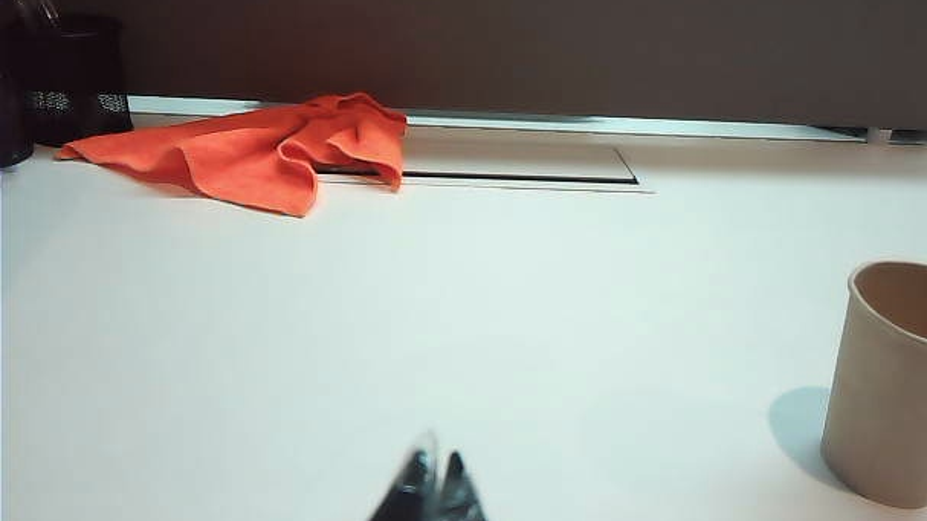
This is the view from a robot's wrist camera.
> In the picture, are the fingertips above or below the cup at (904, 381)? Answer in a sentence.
The fingertips appear below the cup at (904, 381) in the picture.
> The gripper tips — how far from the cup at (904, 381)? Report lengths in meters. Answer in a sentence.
Right now, the cup at (904, 381) is 0.261 metres from the gripper tips.
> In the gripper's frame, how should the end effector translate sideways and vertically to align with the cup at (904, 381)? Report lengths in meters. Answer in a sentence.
Aligning the claw with the cup at (904, 381) in the end effector's frame takes 0.173 metres right and 0.123 metres down.
